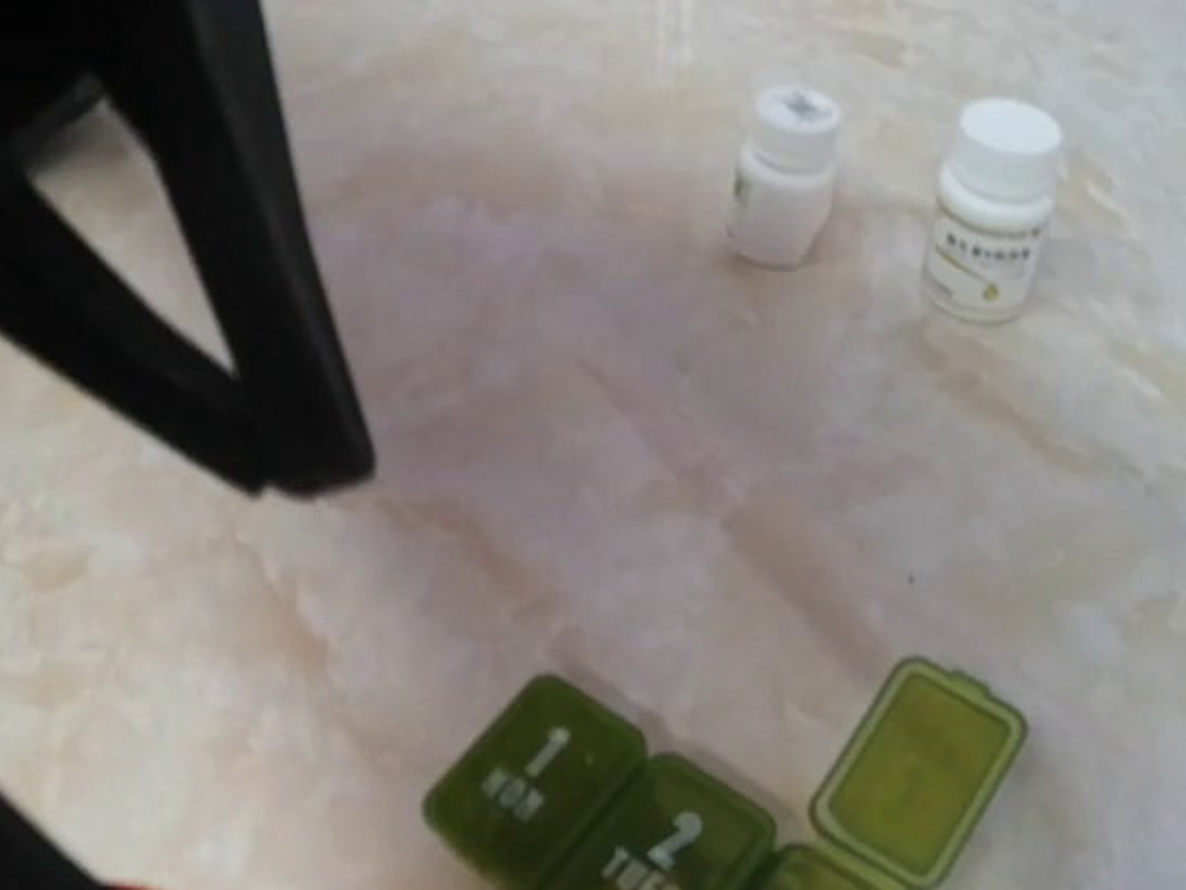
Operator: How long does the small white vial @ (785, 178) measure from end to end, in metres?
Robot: 0.054 metres.
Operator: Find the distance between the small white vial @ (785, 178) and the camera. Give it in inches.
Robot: 12.2 inches.
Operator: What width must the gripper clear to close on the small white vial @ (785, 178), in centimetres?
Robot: 2.8 centimetres.
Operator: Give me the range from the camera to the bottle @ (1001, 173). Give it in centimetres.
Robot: 27.5 centimetres.
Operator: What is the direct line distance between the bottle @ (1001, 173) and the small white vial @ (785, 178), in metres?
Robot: 0.063 metres.
